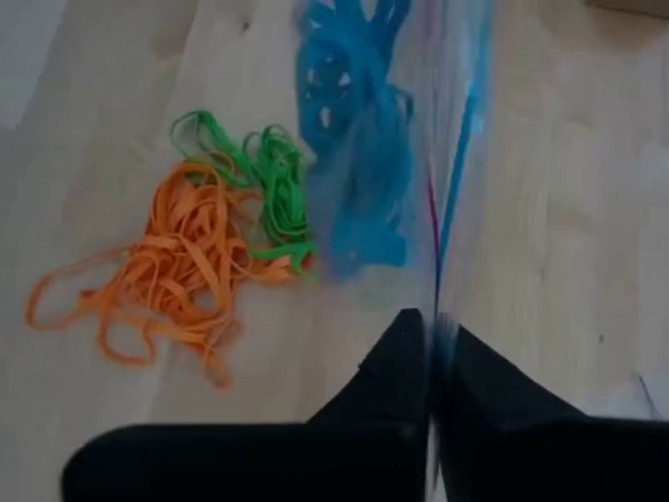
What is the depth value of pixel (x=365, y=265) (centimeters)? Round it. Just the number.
32
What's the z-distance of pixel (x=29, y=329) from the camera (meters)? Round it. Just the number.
0.29
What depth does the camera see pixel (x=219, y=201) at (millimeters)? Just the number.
301
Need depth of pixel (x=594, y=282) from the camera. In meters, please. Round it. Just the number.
0.34
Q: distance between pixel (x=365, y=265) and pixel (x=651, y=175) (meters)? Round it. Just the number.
0.28
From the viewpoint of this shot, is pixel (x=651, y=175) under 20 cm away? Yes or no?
no
